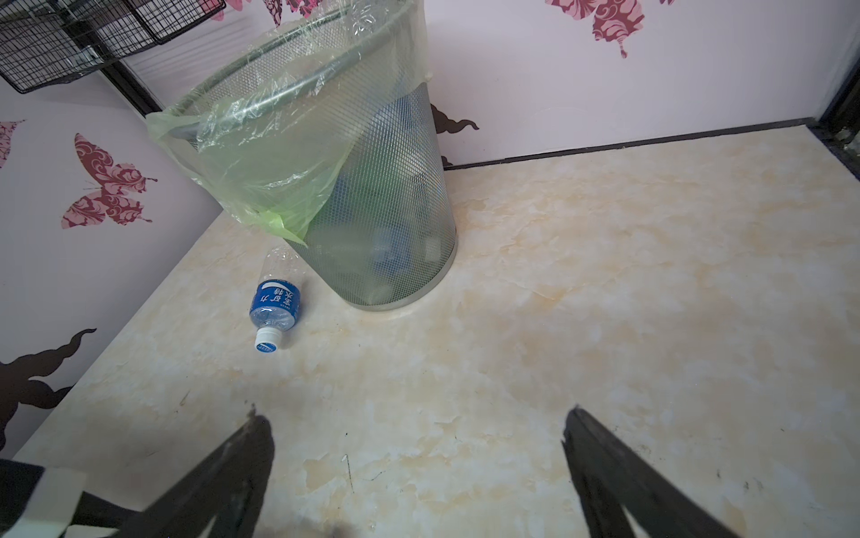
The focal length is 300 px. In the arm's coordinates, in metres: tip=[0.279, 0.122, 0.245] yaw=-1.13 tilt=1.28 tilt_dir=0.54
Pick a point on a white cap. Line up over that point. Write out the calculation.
White cap: pixel (270, 335)
Where the gripper would land: (500, 522)
Offset right in the picture ≈ -0.263 m
Offset up in the picture ≈ 0.188 m
Picture right, in the arm's axes = (cos(yaw), sin(yaw)) = (cos(-1.13), sin(-1.13)) = (0.427, -0.904)
Picture up, in the arm's axes = (-sin(yaw), cos(yaw)) = (0.904, 0.427)
Move = offset right × picture right + offset up × picture up = -0.263 × (0.427, -0.904) + 0.188 × (0.904, 0.427) = (0.058, 0.318) m
Target = tip + move = (0.279, 0.122) + (0.058, 0.318) = (0.337, 0.440) m
Length of the move = √(0.058² + 0.318²) = 0.323 m
Already lined up (within 0.02 m)? 0.323 ≥ 0.02, so no
